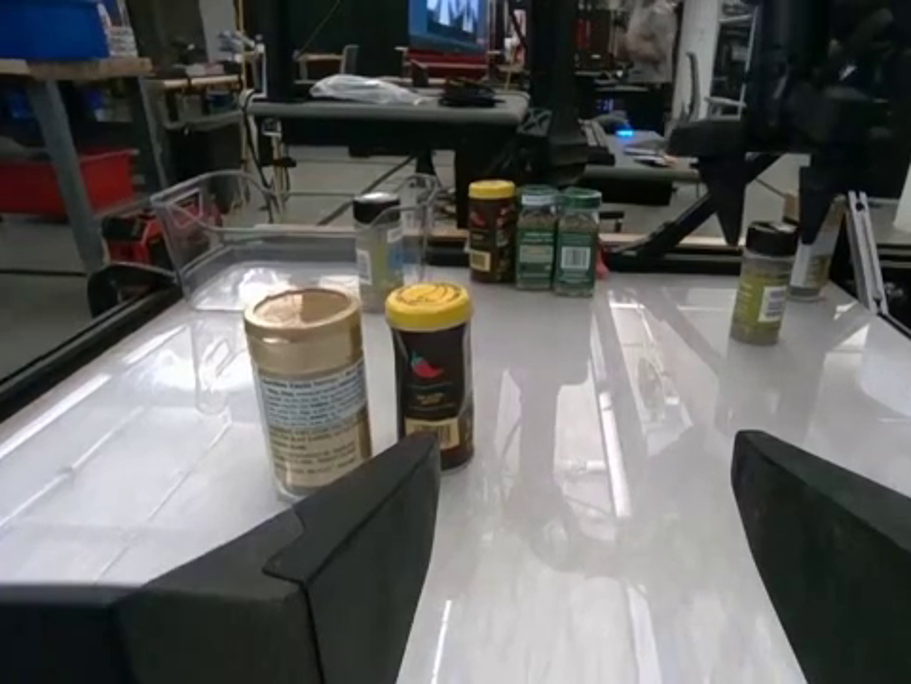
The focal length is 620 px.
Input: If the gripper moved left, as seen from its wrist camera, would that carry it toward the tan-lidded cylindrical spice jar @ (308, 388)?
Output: Yes.
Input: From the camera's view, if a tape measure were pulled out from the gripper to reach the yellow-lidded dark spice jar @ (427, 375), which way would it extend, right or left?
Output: Left.
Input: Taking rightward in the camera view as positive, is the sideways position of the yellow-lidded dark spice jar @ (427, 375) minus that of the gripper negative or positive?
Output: Negative.
